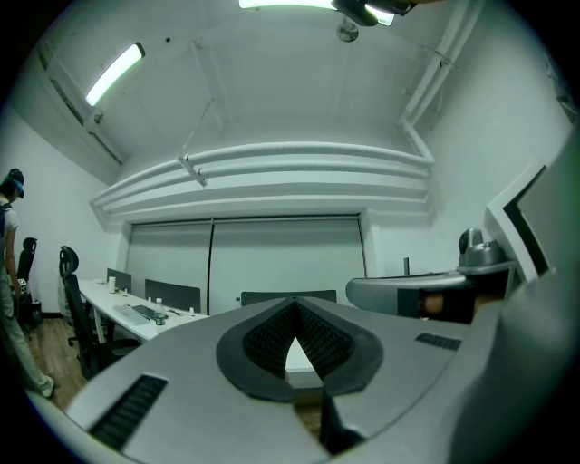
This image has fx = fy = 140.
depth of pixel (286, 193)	1.40 meters
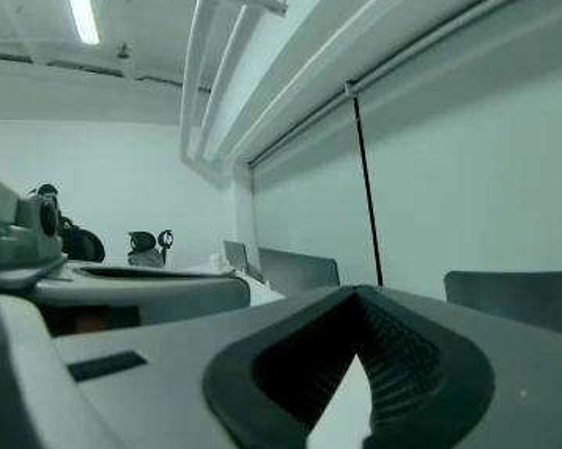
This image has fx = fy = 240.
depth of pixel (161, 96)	3.02 meters
